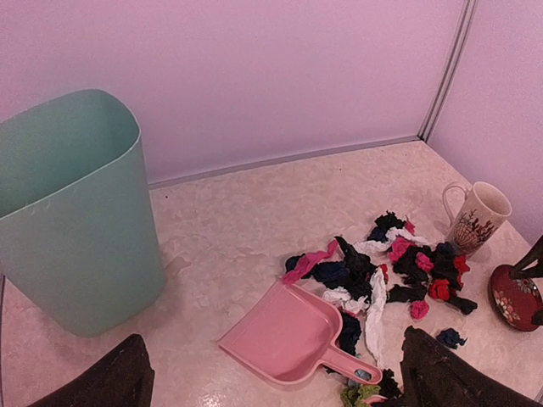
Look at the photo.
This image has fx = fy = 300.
- Is the distance from the camera to the cream mug at (478, 217) smaller than the distance from the camera to point (276, 100)?
- yes
- Between point (527, 130) and point (373, 296), which is nearer the lens? Reply in plain English.
- It's point (373, 296).
- is point (98, 182) further away than 4.7 inches from cam
- yes
- Between point (527, 130) and the cream mug at (478, 217), how far is it? No need to be exact. Reply in plain English.
- About 15 inches apart.
- how far between point (313, 54) and point (276, 100)
No need to be exact. Reply in plain English.
- Approximately 5 inches.
